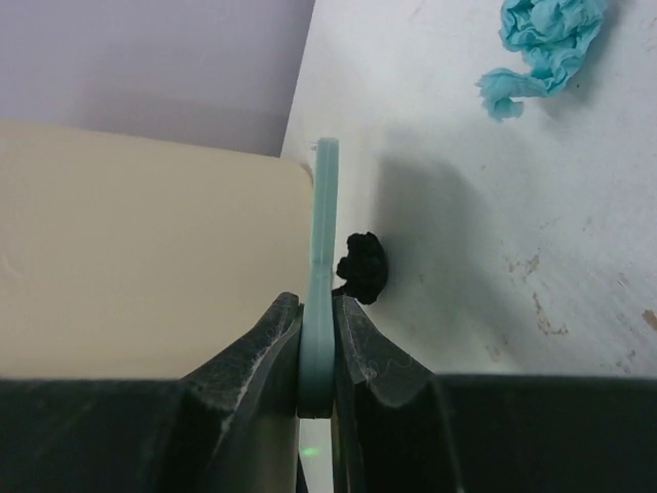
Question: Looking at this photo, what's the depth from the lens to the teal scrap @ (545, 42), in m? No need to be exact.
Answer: 0.15

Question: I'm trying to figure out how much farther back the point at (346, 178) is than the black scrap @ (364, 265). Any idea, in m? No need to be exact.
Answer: 0.07

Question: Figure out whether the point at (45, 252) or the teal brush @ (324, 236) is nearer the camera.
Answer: teal brush @ (324, 236)

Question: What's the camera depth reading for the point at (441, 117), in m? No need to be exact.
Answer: 0.23

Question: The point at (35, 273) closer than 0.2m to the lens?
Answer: nope

